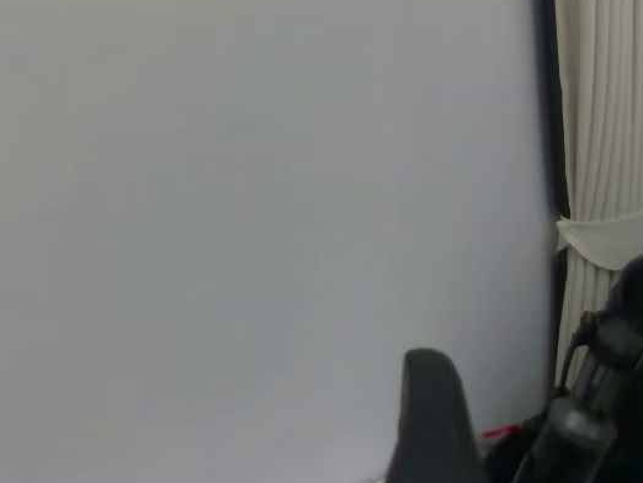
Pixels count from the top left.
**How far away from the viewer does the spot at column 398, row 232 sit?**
I'd say 1.106 meters.

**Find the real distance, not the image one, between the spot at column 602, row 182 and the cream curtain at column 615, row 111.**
Straight line: 0.142 meters.

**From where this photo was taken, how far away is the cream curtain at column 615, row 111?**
I'd say 1.334 meters.

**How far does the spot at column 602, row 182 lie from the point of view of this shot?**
Estimated at 1.412 meters.

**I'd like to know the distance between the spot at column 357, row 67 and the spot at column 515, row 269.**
It comes to 0.607 meters.

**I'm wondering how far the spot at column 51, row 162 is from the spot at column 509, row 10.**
Best guess: 0.771 meters.

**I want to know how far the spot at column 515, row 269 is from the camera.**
Somewhere near 1.396 meters.

